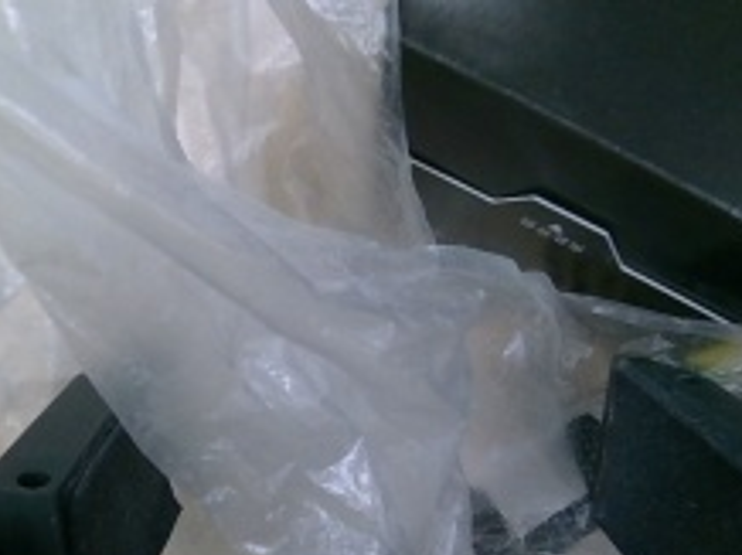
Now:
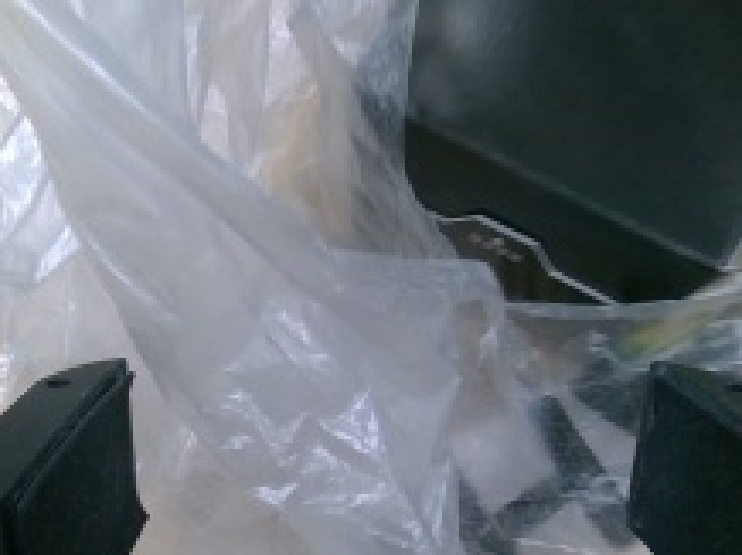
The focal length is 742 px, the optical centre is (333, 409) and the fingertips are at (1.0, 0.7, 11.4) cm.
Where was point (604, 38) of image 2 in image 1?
out of view
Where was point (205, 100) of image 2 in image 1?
[177, 79]
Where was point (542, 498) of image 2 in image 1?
[571, 523]
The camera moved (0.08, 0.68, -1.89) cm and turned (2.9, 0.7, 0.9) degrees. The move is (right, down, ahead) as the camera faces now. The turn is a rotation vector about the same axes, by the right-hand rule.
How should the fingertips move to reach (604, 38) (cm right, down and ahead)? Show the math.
In image 1: out of view, so can't triangulate
Depth ~ 9.7 cm
Right of the camera = (x - centre x) * depth / focal length = (604 - 333) * 9.7 / 742 = 3.5 cm
Down from the camera = (y - centre y) * depth / focal length = (38 - 409) * 9.7 / 742 = -4.8 cm
Offset = (right, down, depth) - fingertips = (3.5, -4.8, 9.7) - (1.0, 0.7, 11.4) = (2.5, -5.5, -1.7) cm
Between the fingers? no
